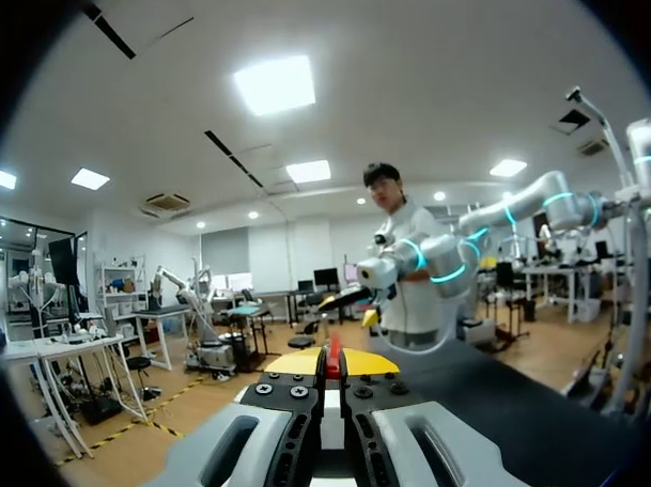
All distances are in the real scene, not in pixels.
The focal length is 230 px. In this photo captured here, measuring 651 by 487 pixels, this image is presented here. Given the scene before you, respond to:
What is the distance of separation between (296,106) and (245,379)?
2.83 m

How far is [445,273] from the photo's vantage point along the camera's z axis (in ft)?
1.70

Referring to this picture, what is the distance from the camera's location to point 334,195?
4.11 metres

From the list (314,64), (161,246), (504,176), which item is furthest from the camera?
(161,246)

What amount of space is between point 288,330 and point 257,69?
4.22 m

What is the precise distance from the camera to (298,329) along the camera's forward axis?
13.988 feet

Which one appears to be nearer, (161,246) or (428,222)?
(428,222)

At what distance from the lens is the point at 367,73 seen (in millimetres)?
1463

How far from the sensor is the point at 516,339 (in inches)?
72.94

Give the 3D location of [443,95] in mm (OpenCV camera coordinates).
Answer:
(1123, -1470, 1646)

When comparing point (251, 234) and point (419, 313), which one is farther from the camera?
point (251, 234)

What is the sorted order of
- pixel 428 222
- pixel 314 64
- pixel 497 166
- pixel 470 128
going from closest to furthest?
pixel 428 222, pixel 314 64, pixel 470 128, pixel 497 166

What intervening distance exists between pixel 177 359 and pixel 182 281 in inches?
51.03

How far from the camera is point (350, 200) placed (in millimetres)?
4420

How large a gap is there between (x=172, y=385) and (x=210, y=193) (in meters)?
2.95

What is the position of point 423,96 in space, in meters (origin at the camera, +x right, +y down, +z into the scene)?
(0.928, -1.441, 1.706)

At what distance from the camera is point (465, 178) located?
3756 mm

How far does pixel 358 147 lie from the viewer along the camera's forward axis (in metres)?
2.70

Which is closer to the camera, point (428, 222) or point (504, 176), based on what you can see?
point (428, 222)

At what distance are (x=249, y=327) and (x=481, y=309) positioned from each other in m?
4.30

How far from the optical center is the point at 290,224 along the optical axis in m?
5.03

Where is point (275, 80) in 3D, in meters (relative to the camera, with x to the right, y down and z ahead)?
(-0.401, -1.262, 1.389)

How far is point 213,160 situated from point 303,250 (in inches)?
112.55
